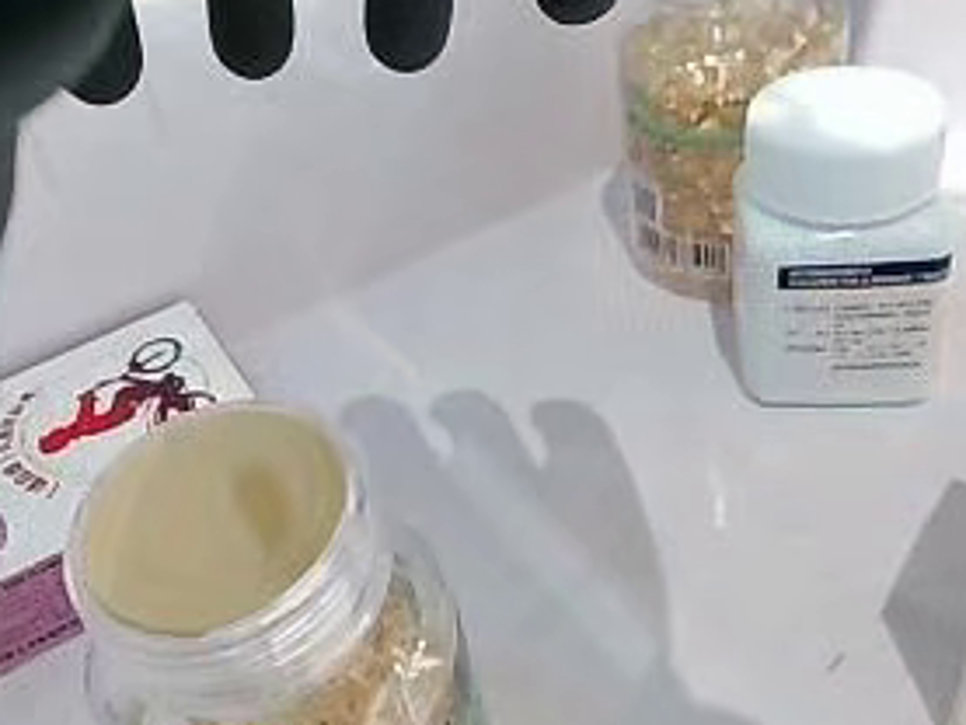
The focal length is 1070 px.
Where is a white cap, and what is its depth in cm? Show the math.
Position in the image: (845, 137)
Edge pixels: (842, 67), (842, 224)
Size in pixels = 224 - 67 = 157 px
Physical size: about 3.6 cm
Depth = focal length * physical size / size in pixels = 1070 * 3.6 / 157 = 24.5 cm
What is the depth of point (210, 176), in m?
0.298
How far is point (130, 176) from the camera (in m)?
0.293
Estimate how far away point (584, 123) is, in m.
0.320
